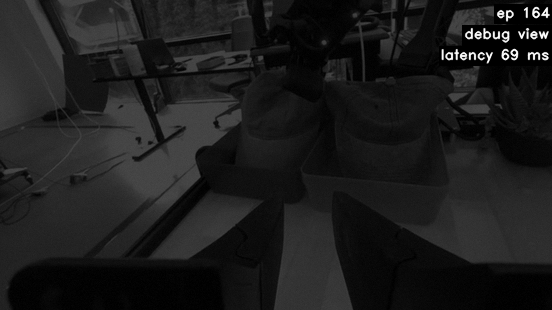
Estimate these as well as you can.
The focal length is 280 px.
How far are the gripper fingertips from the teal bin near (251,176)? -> 32.9 cm
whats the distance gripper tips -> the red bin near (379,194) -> 27.1 cm
